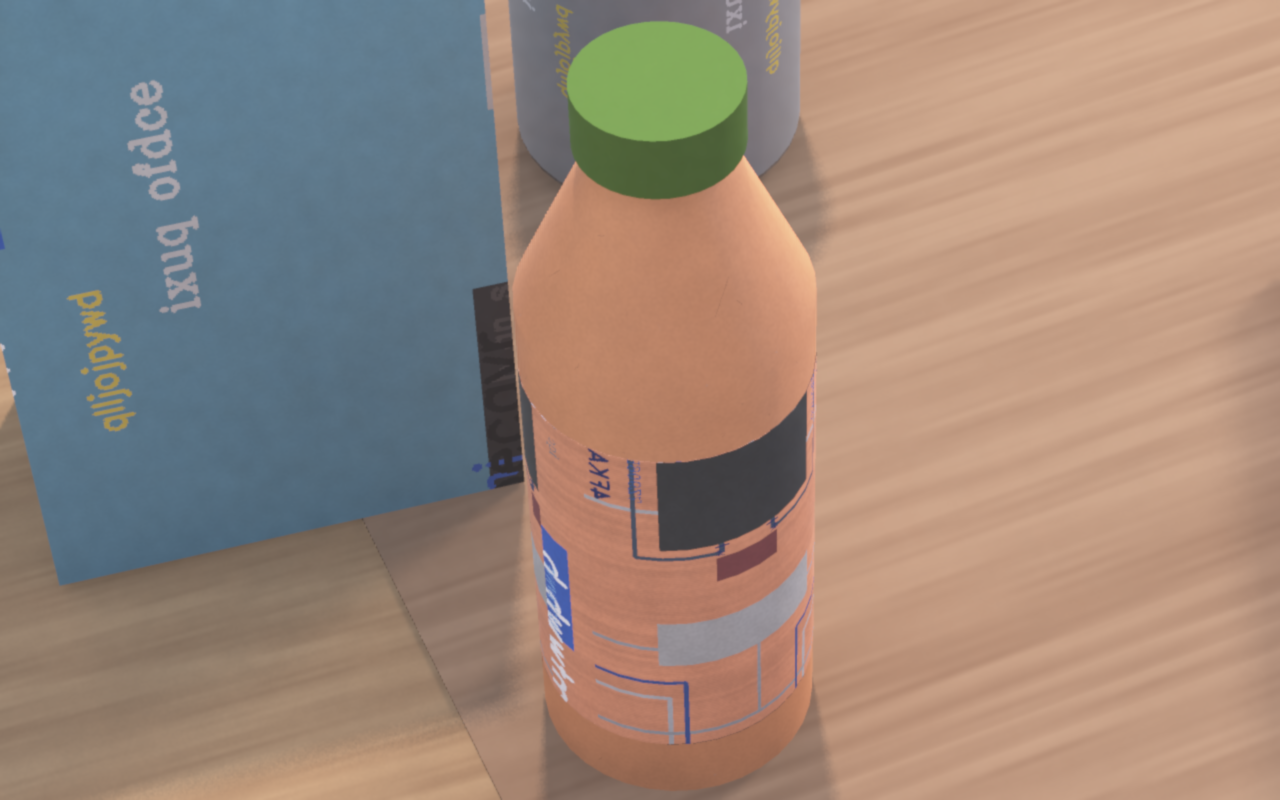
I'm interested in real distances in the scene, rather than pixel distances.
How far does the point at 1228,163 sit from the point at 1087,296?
5.6 cm

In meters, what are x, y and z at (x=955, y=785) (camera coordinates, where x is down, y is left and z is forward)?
(0.075, -0.062, 0.652)

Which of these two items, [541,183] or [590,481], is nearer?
[590,481]

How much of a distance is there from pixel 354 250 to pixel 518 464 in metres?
0.077

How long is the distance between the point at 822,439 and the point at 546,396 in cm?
14.1

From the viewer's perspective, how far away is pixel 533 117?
2.496 ft

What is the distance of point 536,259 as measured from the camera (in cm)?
58.0

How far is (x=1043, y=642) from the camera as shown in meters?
0.675

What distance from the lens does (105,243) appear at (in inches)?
24.77

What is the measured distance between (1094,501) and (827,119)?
0.131m

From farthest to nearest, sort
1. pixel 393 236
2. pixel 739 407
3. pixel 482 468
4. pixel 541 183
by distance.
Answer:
pixel 541 183, pixel 482 468, pixel 393 236, pixel 739 407

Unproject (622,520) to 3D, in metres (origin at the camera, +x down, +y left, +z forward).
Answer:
(0.022, 0.003, 0.596)

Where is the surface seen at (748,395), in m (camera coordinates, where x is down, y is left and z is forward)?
(-0.001, -0.019, 0.577)

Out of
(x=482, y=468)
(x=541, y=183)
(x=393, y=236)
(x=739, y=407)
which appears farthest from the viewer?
(x=541, y=183)

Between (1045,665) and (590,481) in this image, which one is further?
(1045,665)

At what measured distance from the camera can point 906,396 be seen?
2.373 ft

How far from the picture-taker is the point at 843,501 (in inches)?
27.68

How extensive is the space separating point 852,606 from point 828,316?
8.3 cm

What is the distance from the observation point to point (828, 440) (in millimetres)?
715

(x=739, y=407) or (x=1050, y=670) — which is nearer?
(x=739, y=407)

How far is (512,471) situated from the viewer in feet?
2.313

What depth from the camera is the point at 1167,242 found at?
2.471 ft

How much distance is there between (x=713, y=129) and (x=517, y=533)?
0.570ft
